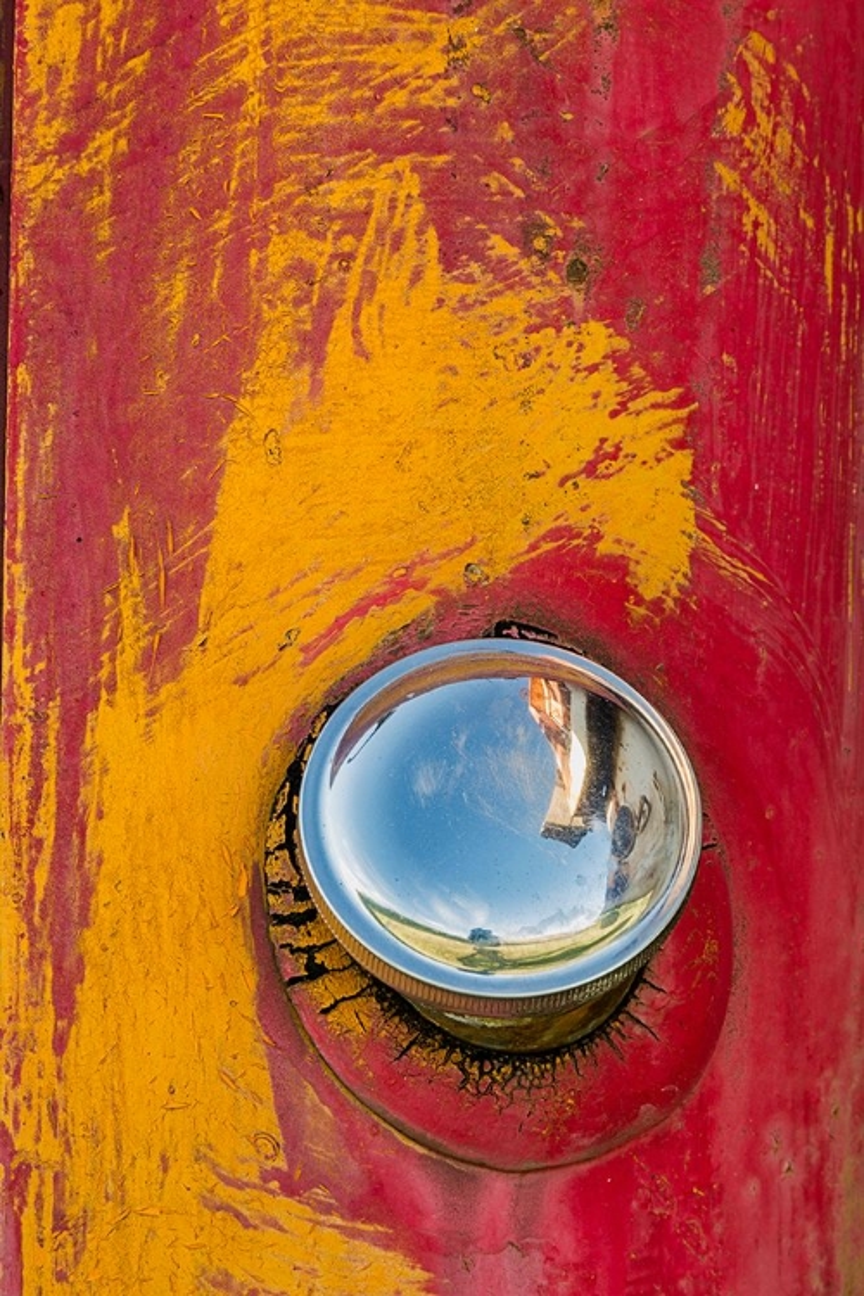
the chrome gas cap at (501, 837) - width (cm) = 8
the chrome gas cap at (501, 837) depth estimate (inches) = 15
